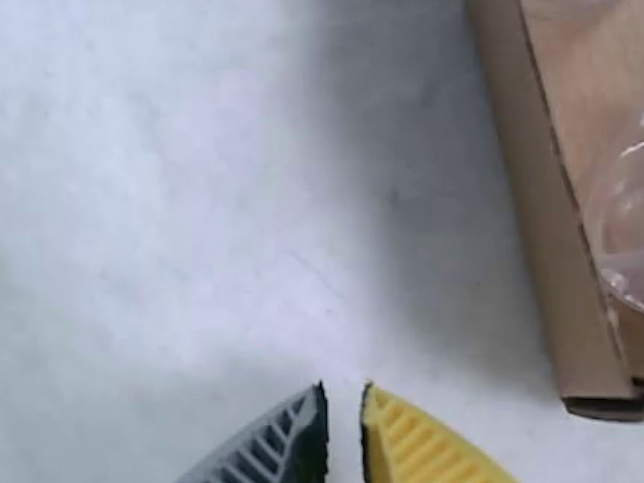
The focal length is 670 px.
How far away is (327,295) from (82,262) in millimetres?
60

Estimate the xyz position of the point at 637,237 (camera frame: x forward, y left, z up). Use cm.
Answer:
(15.2, -7.4, 0.1)

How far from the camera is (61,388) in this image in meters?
0.161

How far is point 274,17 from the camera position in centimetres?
17.8

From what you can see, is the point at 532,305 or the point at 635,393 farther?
the point at 532,305

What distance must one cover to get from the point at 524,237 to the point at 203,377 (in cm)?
8.2

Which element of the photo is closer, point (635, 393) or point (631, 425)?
point (635, 393)

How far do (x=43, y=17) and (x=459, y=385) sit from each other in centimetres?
14.2

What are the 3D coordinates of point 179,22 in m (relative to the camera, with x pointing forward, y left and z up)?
(0.180, 0.036, 0.056)

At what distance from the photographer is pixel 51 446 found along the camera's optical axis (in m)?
0.158

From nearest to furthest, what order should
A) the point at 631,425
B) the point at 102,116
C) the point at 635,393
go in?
the point at 635,393 < the point at 631,425 < the point at 102,116

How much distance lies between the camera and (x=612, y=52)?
0.534 feet

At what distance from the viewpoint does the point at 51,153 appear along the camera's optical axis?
0.175 meters

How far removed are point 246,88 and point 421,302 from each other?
0.070 metres

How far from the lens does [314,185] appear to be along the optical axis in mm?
166

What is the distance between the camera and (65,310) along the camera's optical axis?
0.165 m

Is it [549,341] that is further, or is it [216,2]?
[216,2]

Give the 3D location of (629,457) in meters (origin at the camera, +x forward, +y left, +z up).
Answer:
(0.145, -0.070, -0.049)

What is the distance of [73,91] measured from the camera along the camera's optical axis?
0.179 metres

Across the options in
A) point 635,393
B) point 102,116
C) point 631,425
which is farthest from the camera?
point 102,116

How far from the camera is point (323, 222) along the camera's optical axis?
0.163 meters

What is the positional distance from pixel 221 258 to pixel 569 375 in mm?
85

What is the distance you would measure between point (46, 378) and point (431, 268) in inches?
3.73
